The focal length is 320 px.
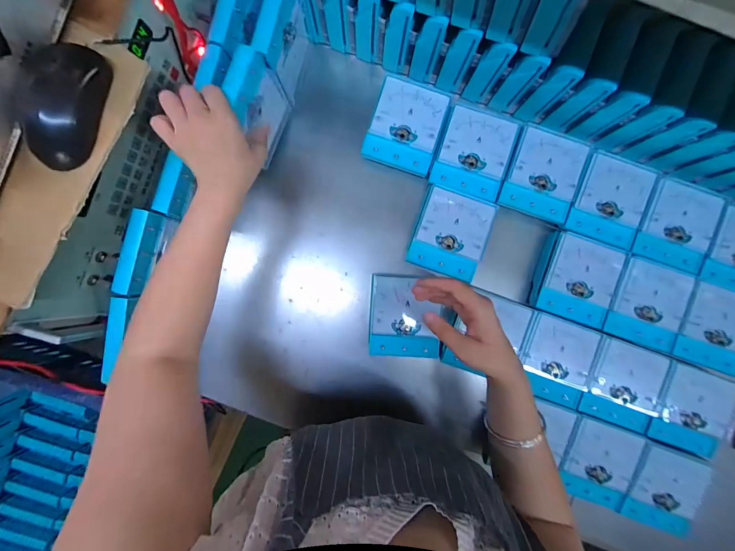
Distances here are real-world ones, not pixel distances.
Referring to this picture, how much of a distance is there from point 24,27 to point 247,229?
274 mm

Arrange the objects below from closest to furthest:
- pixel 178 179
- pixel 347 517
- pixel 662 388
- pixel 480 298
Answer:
pixel 347 517
pixel 480 298
pixel 178 179
pixel 662 388

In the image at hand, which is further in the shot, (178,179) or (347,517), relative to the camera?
(178,179)

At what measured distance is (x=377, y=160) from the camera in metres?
0.455

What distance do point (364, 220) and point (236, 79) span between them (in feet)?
0.753

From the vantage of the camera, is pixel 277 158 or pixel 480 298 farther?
pixel 277 158

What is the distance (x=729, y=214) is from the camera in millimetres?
439

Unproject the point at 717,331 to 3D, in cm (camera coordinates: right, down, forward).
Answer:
(47.4, 7.6, 43.4)

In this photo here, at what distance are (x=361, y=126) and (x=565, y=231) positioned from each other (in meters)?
0.325

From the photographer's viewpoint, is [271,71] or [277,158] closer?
[271,71]

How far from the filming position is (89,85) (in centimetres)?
29.1

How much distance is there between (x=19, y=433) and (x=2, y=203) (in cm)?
51.6

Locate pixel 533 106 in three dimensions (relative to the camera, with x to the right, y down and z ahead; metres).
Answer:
(0.230, -0.233, 0.443)

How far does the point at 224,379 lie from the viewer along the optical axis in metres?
0.476

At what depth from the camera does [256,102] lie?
1.232 ft

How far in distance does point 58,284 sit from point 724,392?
84.2 centimetres

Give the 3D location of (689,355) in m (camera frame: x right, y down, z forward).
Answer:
(0.448, 0.111, 0.446)

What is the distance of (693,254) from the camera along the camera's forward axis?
0.443 meters

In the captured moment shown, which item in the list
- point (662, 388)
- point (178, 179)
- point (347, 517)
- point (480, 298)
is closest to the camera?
point (347, 517)

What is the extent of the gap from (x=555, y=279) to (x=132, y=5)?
0.585 meters

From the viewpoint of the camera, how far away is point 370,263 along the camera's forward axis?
47.3 centimetres

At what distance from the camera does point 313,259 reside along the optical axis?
0.478 metres

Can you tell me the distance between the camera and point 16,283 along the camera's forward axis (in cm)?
29.7
